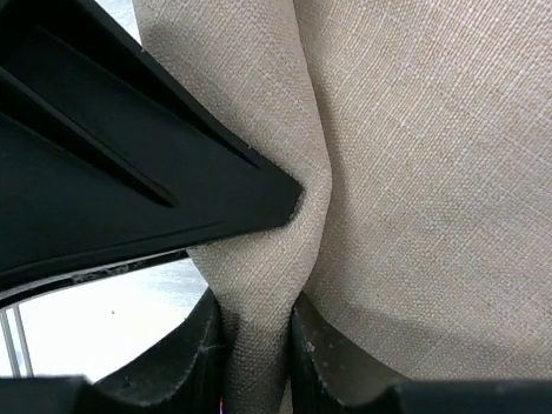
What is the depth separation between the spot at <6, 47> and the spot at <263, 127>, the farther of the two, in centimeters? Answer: 3.4 centimetres
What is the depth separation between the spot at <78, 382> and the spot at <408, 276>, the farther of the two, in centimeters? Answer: 9.1 centimetres
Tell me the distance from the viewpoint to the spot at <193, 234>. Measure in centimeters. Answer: 10.5 centimetres
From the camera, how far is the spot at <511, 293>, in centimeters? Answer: 11.4 centimetres
